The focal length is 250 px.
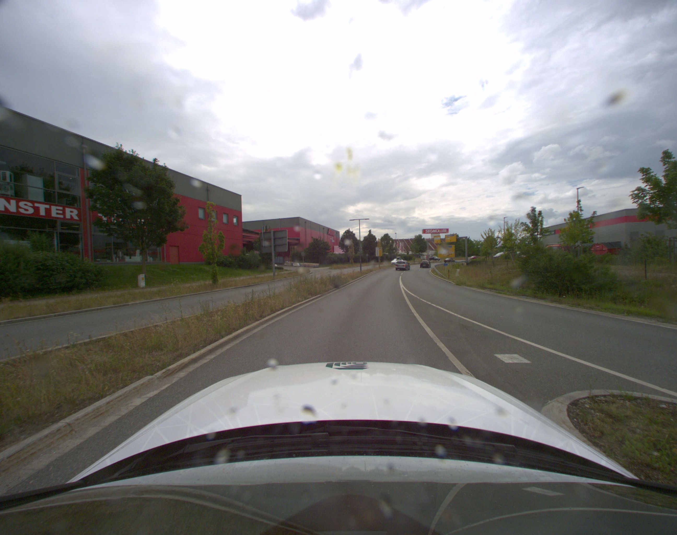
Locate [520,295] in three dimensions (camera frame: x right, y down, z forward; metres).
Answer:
(10.53, 1.70, 15.05)

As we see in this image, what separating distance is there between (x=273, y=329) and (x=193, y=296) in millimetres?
9695

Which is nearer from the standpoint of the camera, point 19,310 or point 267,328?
point 267,328

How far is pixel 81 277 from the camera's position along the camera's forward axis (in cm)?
1462

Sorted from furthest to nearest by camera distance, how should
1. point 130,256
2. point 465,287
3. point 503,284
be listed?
point 130,256 > point 503,284 > point 465,287

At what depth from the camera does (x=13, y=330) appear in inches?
260

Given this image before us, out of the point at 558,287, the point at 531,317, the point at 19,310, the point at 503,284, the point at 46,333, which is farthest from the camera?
the point at 503,284

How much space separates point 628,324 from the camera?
705cm

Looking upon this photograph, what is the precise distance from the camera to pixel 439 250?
41512mm

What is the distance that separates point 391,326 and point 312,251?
160ft

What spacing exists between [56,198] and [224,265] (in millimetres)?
14981

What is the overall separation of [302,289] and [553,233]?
29.5m

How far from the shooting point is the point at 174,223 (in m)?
20.0

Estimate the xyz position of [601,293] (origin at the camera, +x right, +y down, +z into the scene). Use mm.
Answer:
(13182, 1390, 12929)

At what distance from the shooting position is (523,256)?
20.1m

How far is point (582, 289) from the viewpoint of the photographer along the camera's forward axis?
45.2 ft

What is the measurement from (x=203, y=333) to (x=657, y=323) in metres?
12.3

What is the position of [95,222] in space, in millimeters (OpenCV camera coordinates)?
(-21663, -3774, 22133)

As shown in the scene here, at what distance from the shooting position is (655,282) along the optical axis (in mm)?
11775

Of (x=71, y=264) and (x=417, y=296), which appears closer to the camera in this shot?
(x=417, y=296)

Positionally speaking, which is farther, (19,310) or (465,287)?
(465,287)

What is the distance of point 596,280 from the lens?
13.6 meters

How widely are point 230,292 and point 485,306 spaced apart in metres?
13.4
